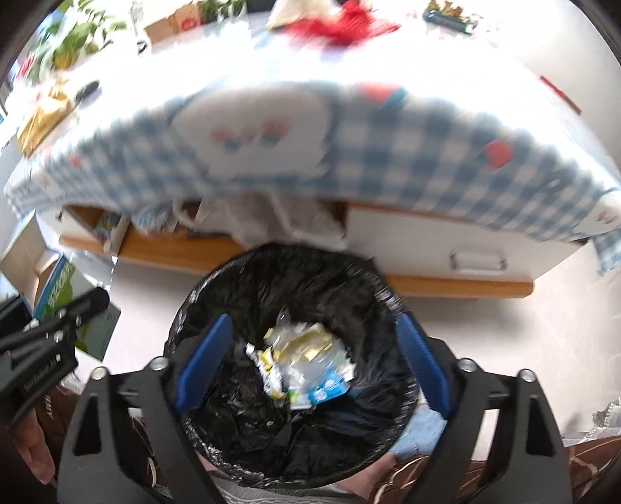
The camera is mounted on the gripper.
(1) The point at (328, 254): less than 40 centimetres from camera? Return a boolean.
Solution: true
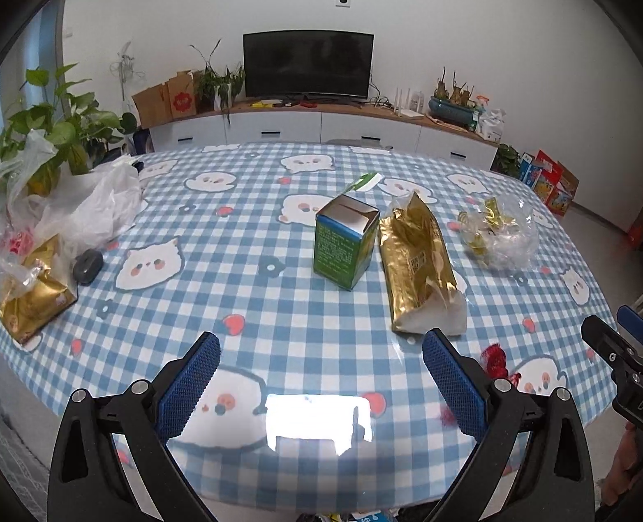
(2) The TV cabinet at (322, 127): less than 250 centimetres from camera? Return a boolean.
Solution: true
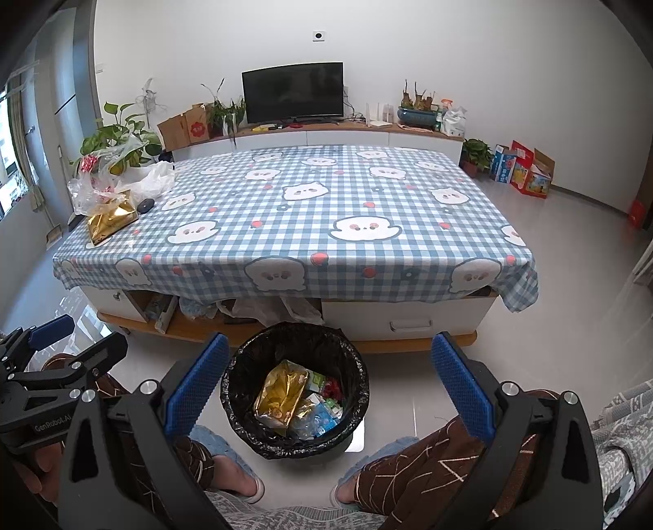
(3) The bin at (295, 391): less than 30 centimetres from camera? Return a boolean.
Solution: false
